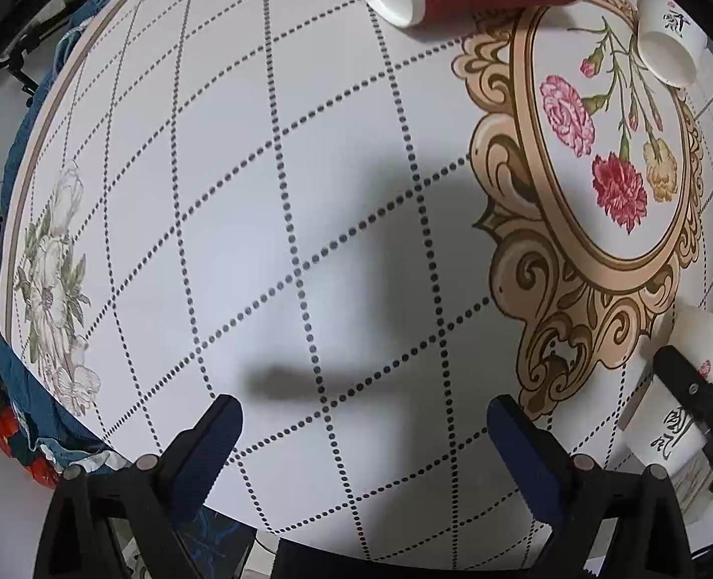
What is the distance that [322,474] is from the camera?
15.4 cm

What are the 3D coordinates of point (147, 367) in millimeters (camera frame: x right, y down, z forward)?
(-129, 45, 154)

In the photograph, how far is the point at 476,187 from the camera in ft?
0.450

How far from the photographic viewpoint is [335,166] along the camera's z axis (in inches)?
5.48

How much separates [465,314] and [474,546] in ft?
0.587

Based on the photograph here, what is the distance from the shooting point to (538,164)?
13.4 centimetres

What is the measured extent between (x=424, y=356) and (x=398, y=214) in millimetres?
69

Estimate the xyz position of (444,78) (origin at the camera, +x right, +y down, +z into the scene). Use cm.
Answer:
(4.6, -11.3, 13.2)

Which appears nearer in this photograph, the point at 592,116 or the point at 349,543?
the point at 592,116

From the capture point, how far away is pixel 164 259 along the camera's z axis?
0.483 ft

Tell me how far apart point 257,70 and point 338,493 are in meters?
0.249

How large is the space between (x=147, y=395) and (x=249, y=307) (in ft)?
0.325

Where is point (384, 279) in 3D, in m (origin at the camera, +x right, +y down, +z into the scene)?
(0.013, -0.005, 0.143)

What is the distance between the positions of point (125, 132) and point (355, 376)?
0.695ft

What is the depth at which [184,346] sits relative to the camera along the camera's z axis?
15.1 centimetres

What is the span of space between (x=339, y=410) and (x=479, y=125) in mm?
164

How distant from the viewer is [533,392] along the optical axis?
14.4cm

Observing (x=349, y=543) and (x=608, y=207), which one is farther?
(x=349, y=543)

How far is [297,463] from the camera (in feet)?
0.504

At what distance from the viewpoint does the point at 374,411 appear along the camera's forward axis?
0.149 m
